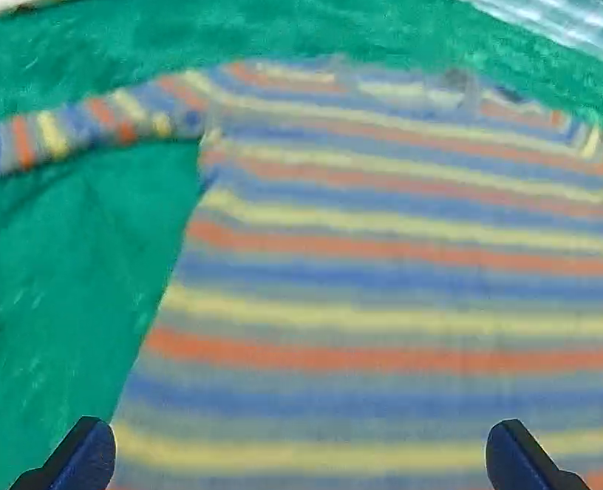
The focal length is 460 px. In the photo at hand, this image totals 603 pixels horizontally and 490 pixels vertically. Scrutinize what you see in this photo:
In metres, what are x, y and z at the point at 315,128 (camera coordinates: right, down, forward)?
(0.013, -0.102, 0.390)

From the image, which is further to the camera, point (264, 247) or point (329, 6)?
point (329, 6)

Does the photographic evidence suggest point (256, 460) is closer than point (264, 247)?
Yes

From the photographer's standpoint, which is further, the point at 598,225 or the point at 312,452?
the point at 598,225

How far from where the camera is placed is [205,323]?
228 mm

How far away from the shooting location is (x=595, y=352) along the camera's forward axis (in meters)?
0.23

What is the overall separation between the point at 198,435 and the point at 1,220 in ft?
0.75

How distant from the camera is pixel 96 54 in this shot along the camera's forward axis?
520 mm

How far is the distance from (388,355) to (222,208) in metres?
0.15

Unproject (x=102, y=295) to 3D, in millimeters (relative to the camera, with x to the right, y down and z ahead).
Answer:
(-114, 27, 242)

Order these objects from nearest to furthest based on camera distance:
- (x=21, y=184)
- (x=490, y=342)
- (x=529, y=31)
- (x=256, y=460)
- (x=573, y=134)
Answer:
(x=256, y=460)
(x=490, y=342)
(x=21, y=184)
(x=573, y=134)
(x=529, y=31)

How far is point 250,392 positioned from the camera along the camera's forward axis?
0.20 m

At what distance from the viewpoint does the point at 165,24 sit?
62.1 cm

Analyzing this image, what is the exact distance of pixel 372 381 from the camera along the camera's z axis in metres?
0.21

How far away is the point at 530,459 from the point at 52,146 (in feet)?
1.27

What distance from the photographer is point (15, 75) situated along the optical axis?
47.0 centimetres

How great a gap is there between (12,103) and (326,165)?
1.182ft

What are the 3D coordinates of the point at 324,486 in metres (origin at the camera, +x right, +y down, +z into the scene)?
(0.010, 0.100, 0.170)

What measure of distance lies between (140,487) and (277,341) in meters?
0.10

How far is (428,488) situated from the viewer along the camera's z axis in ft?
0.56

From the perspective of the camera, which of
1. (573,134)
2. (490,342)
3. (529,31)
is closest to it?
(490,342)

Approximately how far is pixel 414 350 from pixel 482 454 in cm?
6.5

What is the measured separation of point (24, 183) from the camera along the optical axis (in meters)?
0.31
